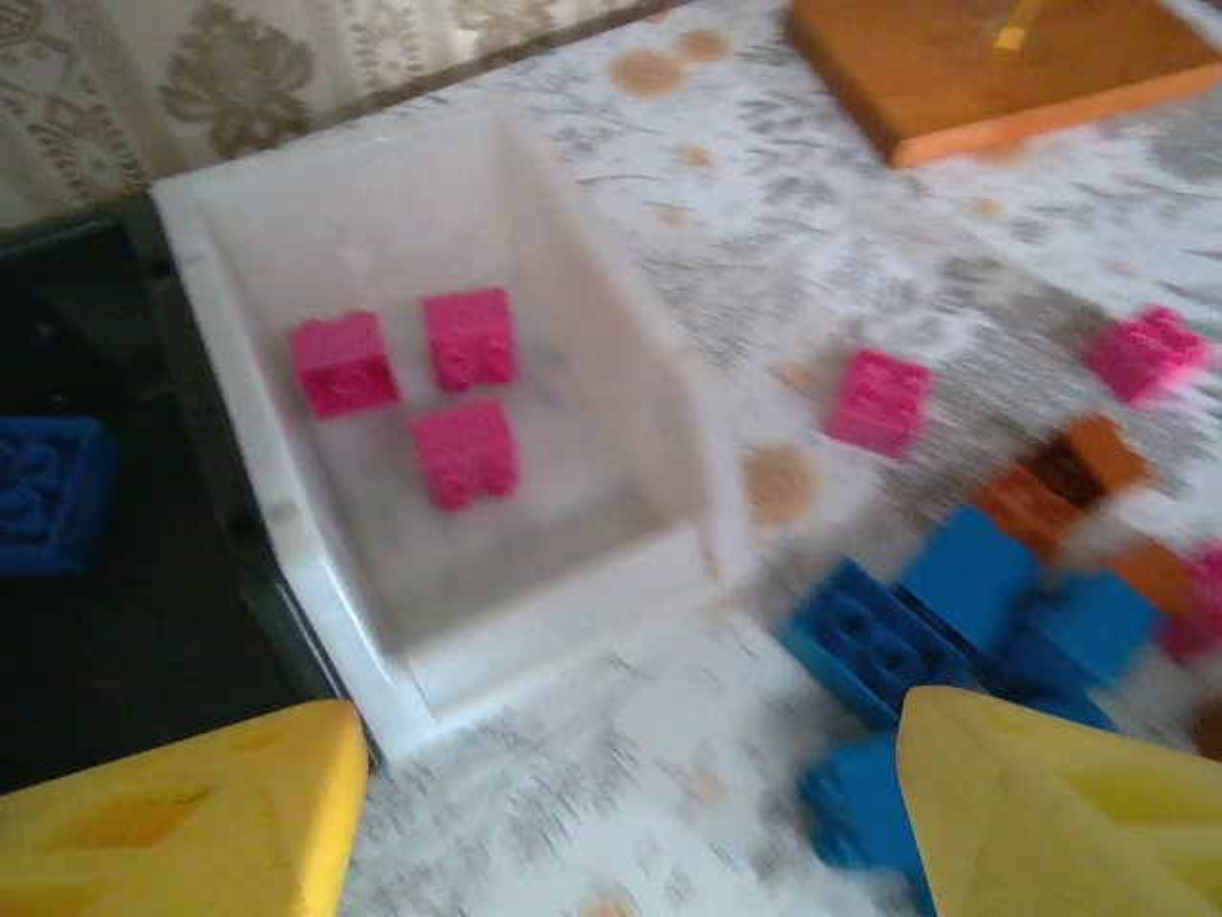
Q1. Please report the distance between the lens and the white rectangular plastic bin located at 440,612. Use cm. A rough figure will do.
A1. 25 cm

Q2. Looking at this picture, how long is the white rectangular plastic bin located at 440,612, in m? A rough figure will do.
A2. 0.18 m

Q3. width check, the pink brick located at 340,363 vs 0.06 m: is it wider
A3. No

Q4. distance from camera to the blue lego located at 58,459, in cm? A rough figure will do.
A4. 24 cm

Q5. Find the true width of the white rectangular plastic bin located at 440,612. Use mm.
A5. 118 mm

